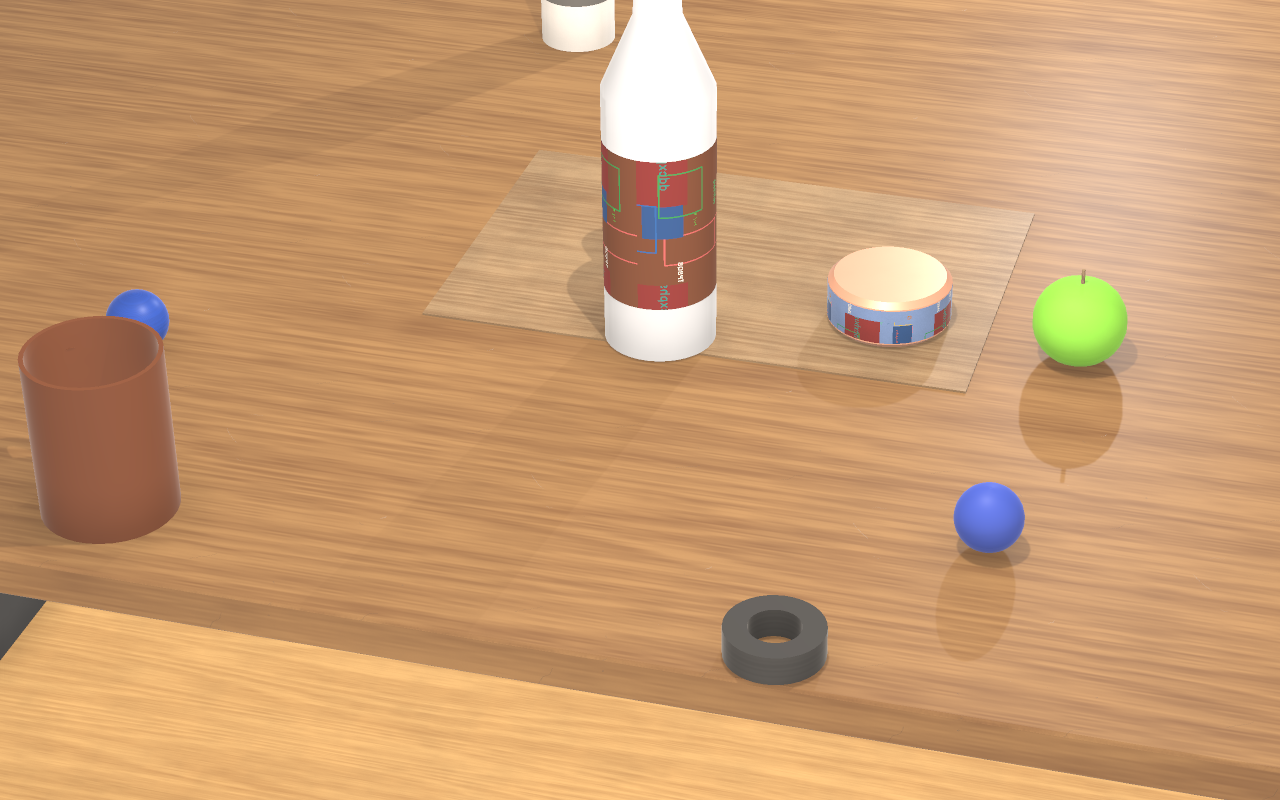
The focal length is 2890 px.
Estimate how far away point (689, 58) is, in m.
1.846
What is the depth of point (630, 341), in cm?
194.0
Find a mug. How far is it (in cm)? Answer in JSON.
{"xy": [100, 430], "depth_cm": 172.8}
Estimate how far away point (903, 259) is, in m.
1.984
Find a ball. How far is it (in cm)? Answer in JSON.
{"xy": [989, 517], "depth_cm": 172.4}
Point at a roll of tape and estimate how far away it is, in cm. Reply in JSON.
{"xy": [774, 656], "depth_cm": 163.5}
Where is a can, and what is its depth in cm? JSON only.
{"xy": [889, 296], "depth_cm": 194.2}
